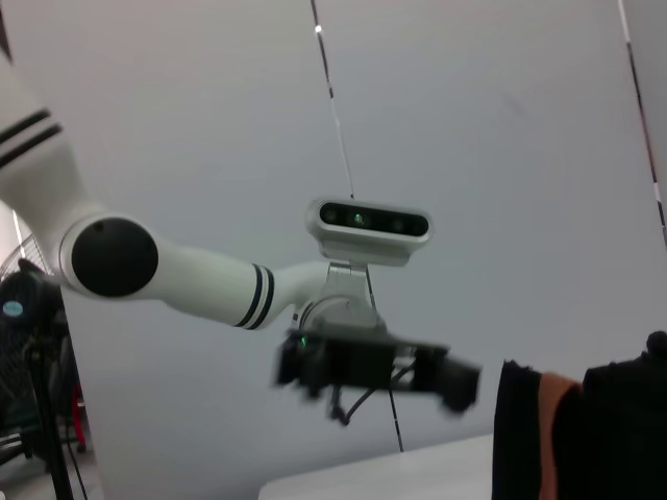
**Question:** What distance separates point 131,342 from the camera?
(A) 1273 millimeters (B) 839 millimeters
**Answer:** (B)

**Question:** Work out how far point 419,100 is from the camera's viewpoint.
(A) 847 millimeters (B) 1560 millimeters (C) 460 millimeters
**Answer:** (A)

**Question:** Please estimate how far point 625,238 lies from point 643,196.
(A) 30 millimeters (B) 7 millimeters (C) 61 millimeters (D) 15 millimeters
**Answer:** (C)

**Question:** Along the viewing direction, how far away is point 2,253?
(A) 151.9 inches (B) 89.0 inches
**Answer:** (B)

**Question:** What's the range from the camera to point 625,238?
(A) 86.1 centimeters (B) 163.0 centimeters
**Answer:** (A)

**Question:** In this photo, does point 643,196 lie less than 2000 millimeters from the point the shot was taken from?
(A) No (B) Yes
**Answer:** (B)

